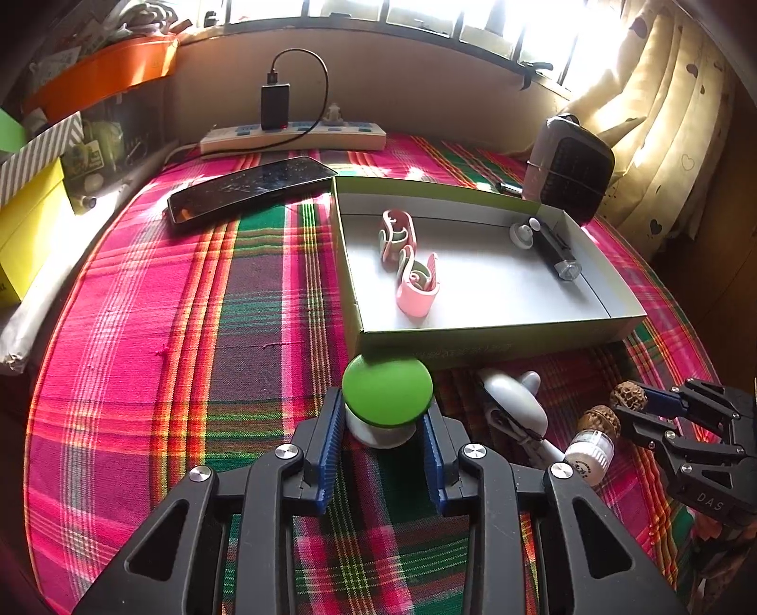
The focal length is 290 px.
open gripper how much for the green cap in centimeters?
3.3 centimeters
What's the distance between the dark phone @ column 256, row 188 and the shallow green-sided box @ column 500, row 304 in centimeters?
22.0 centimeters
